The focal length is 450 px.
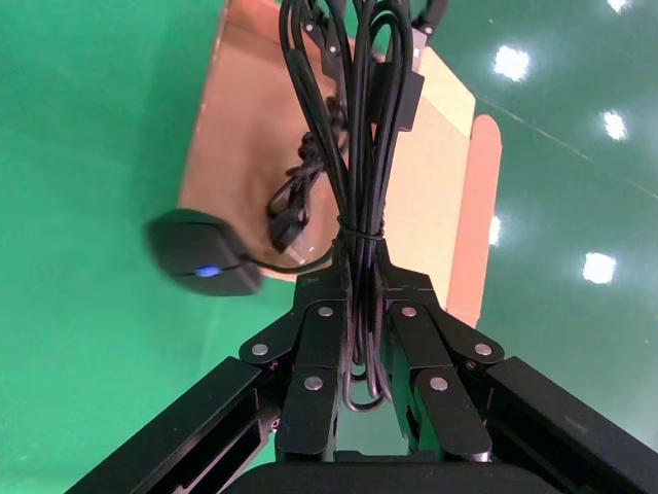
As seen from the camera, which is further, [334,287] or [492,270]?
[492,270]

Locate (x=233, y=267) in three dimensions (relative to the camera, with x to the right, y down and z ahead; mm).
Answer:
(-77, 16, 367)

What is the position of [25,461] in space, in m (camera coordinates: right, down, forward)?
(-0.236, 0.167, 0.346)

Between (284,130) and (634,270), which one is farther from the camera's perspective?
(634,270)

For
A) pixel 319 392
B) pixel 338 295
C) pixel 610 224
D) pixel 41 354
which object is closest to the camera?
pixel 319 392

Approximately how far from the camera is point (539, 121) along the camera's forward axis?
67.3cm

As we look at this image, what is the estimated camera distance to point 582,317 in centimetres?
71.0

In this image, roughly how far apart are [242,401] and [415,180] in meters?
0.46

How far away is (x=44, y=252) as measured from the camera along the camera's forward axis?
35.6cm

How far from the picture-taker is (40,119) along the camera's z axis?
35.8cm

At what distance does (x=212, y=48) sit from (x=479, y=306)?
43.5 cm

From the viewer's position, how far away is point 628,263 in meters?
0.79

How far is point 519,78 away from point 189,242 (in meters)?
0.54

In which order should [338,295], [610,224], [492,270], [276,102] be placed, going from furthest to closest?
[610,224]
[492,270]
[276,102]
[338,295]

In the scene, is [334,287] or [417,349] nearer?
[417,349]

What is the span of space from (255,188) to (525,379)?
37.4 cm

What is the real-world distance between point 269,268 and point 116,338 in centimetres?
14.2

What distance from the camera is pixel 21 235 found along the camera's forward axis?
349 mm

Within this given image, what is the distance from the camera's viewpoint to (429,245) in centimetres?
53.6

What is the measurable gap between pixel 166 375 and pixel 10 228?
0.17 metres

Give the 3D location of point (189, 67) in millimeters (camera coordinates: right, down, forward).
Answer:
(-129, -166, 417)

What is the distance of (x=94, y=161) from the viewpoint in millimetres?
376

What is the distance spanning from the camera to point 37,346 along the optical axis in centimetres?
35.1
